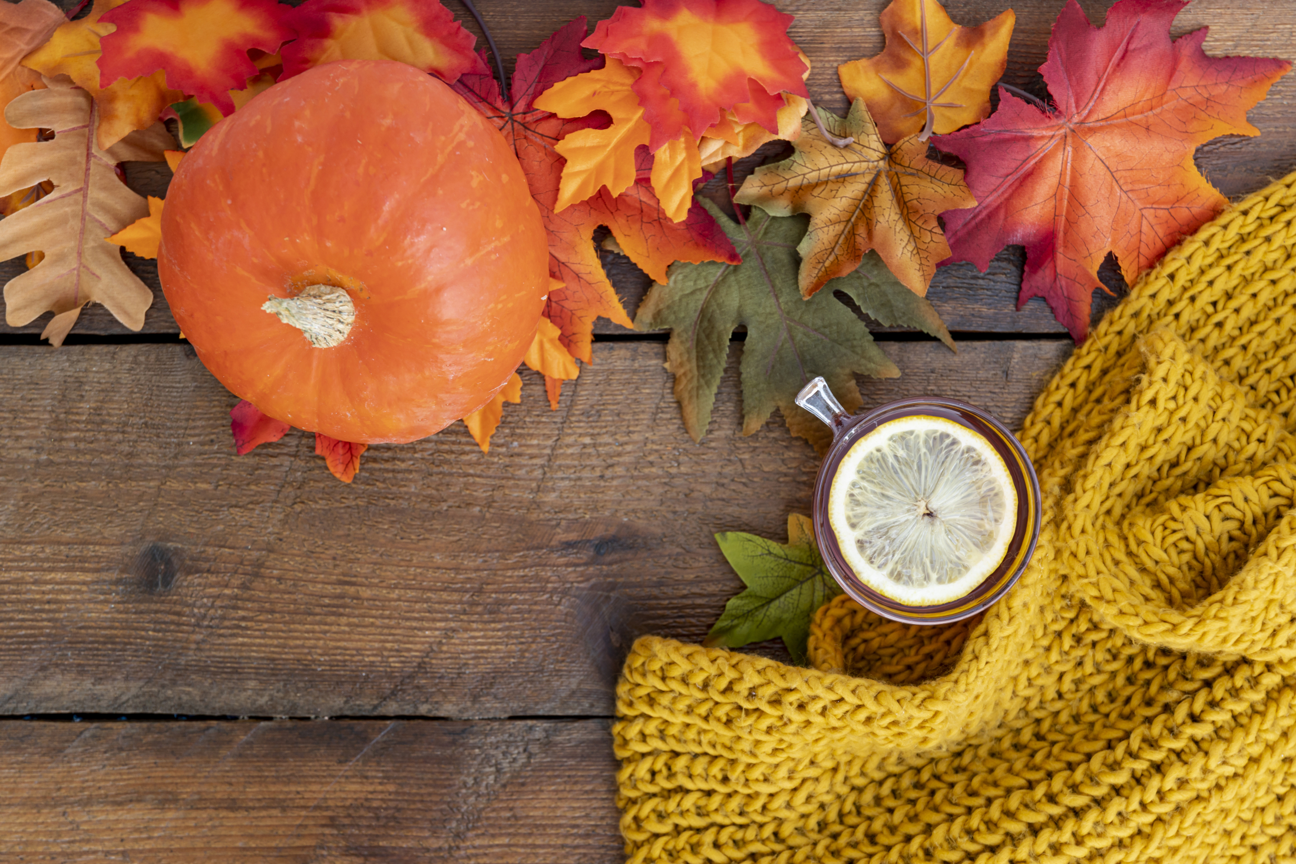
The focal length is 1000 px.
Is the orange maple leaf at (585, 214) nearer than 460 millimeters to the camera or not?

yes

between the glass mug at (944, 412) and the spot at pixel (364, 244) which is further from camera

the glass mug at (944, 412)

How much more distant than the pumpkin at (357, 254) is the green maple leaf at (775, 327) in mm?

approx. 79 millimeters

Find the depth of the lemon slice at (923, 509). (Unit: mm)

approx. 351 millimeters

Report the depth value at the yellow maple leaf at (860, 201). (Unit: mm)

approx. 363 millimeters

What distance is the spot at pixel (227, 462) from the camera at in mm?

approx. 376 millimeters

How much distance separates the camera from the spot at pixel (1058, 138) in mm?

approx. 361 millimeters

